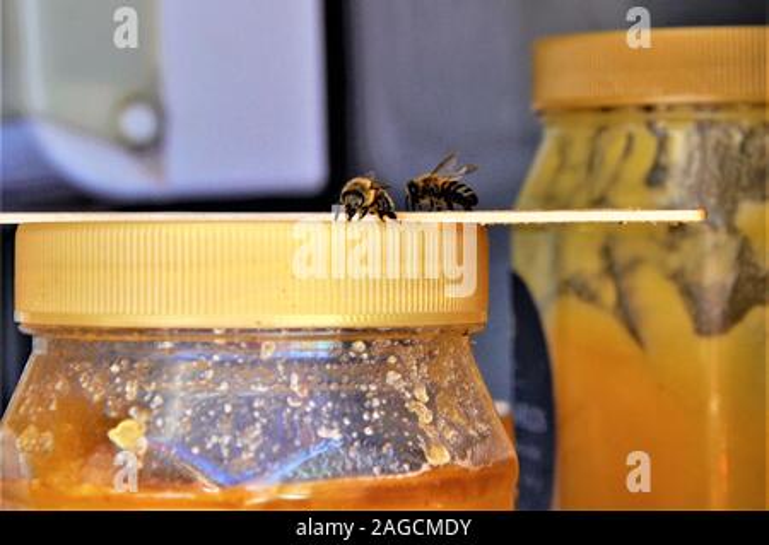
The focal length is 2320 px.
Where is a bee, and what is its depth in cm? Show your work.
Position in the image: (441, 188)
Opposite edges: (407, 199), (477, 168)
Size in pixels = sqrt((477 - 407)^2 + (199 - 168)^2) = 77 px
Real size ≈ 1.3 cm
Distance from the camera = focal length * real size / size in pixels = 2320 * 1.3 / 77 = 39.2 cm
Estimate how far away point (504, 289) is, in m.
0.464
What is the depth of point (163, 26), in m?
0.488
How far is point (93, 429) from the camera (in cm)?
34.6
